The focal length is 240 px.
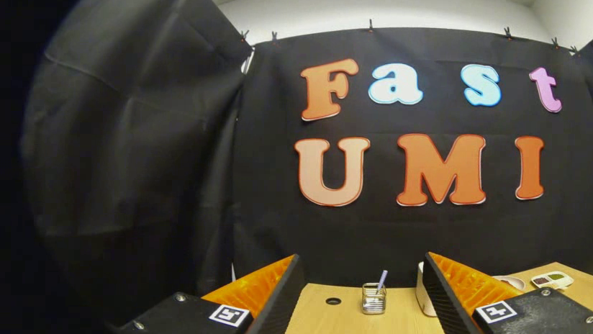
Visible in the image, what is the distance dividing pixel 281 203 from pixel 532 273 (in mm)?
1146

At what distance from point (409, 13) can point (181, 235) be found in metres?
1.868

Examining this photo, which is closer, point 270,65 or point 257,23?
point 270,65

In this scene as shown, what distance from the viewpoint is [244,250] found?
3.299 ft

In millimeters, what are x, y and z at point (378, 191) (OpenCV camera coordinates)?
(304, 110, 847)

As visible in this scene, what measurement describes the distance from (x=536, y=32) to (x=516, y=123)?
46.04 inches

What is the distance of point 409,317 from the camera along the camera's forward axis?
0.508 metres

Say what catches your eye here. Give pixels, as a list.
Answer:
- round pale coaster [514,283]
- small white tray [551,281]
- small clear holder [373,299]
- white cup [424,302]

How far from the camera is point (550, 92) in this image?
0.598 meters

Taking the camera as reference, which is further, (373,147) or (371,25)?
(371,25)

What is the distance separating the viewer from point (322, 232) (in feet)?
2.943

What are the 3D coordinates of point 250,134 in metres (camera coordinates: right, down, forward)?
(-0.220, -0.168, 1.092)

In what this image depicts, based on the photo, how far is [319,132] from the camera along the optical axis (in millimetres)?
975

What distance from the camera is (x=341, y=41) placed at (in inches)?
41.30

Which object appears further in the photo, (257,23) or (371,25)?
(257,23)

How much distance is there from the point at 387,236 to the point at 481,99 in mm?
791

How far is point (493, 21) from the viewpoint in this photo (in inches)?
34.64

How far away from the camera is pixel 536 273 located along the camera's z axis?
47.6cm
